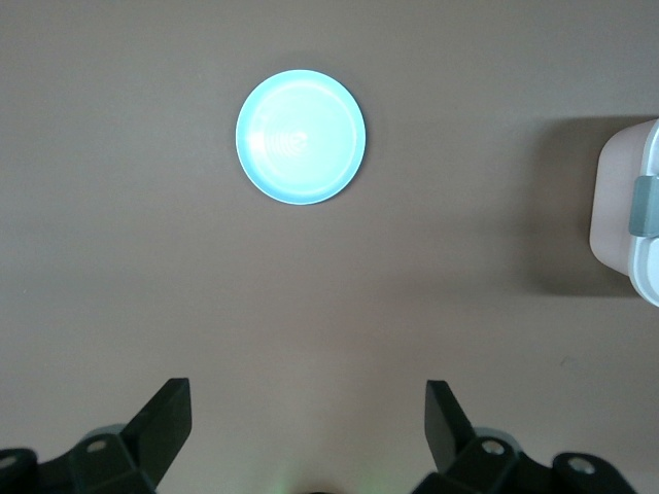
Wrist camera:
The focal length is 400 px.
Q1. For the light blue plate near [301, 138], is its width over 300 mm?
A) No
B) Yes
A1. A) No

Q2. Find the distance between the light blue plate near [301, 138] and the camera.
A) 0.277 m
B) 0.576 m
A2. B) 0.576 m

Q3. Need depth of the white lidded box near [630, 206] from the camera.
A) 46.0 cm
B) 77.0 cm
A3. A) 46.0 cm

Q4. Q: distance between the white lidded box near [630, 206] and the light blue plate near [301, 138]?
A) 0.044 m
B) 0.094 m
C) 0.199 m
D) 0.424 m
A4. D) 0.424 m

